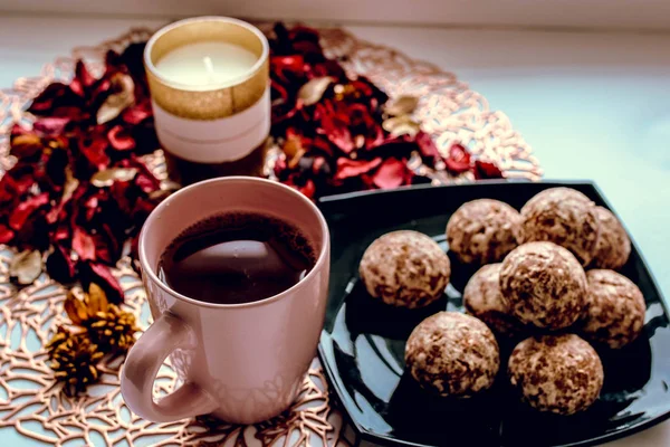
d(the mug handle seen at <149, 371>, the glass candle holder seen at <209, 97>) (centimeters): 20
Euclidean the white candle wax seen at <206, 65>–the pink ceramic mug seen at <228, 335> (centimeters): 23
lens-to-mug handle seen at <149, 371> distance (centimeters): 50
lens-to-glass candle holder seen at <209, 97> distance (centimeters): 66
the energy ball seen at <452, 354>–the spot at pixel <572, 110> distance (centimeters): 28
farther item, the spot at pixel <372, 43> vs the energy ball seen at <452, 354>: spot at pixel <372, 43>
